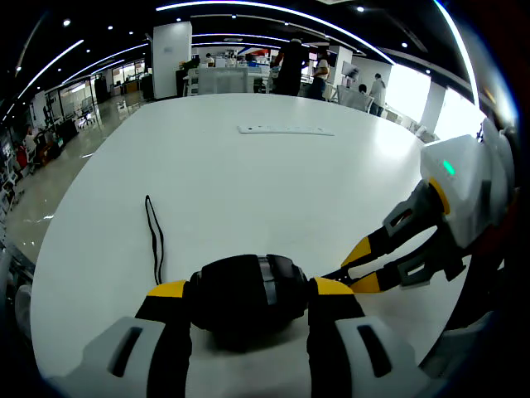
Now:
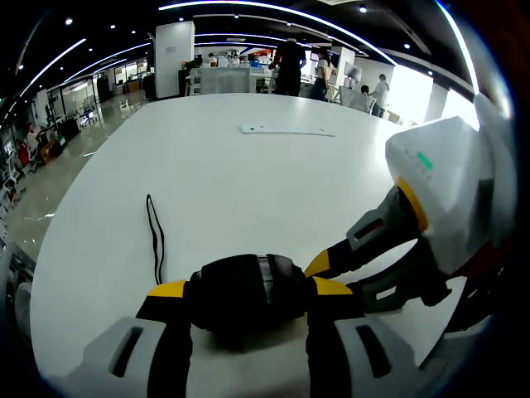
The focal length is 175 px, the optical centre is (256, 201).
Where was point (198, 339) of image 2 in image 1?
[198, 339]
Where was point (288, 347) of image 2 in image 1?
[289, 346]
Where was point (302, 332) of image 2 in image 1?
[303, 332]
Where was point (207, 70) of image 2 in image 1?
[205, 70]
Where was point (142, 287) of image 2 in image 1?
[142, 287]
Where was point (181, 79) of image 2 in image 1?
[179, 79]
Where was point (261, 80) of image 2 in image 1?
[258, 80]
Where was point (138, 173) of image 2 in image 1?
[137, 174]
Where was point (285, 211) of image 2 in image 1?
[285, 211]
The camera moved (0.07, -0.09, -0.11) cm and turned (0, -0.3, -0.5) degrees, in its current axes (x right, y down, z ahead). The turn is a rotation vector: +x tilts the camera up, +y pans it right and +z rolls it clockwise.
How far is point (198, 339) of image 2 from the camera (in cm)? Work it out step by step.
In image 1: (198, 339)
Lens distortion: too large to triangulate
Estimated depth ~ 11.6 cm
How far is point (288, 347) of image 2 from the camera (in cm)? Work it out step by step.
In image 1: (289, 346)
Lens distortion: too large to triangulate
Estimated depth ~ 11.9 cm
